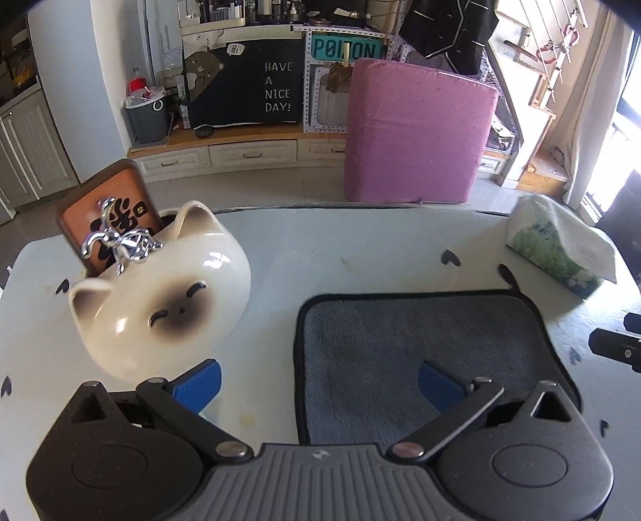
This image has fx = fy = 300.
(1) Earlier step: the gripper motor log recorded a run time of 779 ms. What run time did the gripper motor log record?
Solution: The log recorded a run time of 779 ms.
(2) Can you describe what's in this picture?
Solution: A gripper reaches over a white table holding a cat-shaped ceramic piece, a dark grey cloth and a tissue box, with a pink block-like seat and low drawers behind it.
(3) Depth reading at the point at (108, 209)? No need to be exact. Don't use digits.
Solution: One hundred sixty-two millimetres.
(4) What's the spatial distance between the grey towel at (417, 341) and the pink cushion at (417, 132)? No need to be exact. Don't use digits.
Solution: One thousand two hundred fifty-three millimetres.
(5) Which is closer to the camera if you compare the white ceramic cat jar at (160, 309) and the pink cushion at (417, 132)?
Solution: The white ceramic cat jar.
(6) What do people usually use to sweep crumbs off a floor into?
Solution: A dustpan
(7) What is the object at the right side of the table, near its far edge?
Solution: A box of tissues
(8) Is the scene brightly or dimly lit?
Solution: Brightly lit
